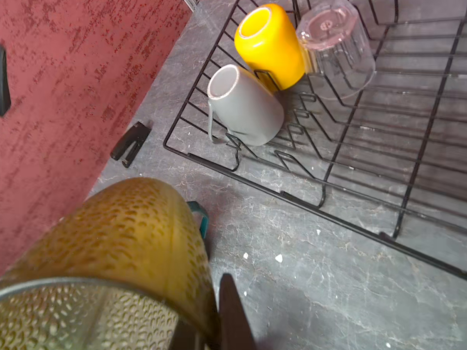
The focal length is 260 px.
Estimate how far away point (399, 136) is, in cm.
31.3
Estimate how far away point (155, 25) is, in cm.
75.8
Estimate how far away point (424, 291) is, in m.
0.248
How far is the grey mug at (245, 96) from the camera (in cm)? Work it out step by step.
Actual size: about 9.9 cm
Opposite edges: (245, 69), (245, 143)
Size in the image = 143 - 69 = 74 px
Depth = focal length * actual size / size in the image = 260 * 9.9 / 74 = 34.8 cm
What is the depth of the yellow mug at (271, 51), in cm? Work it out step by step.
Actual size: about 11.7 cm
Opposite edges: (250, 12), (291, 85)
Size in the image = sqrt((291 - 250)^2 + (85 - 12)^2) = 84 px
Depth = focal length * actual size / size in the image = 260 * 11.7 / 84 = 36.2 cm
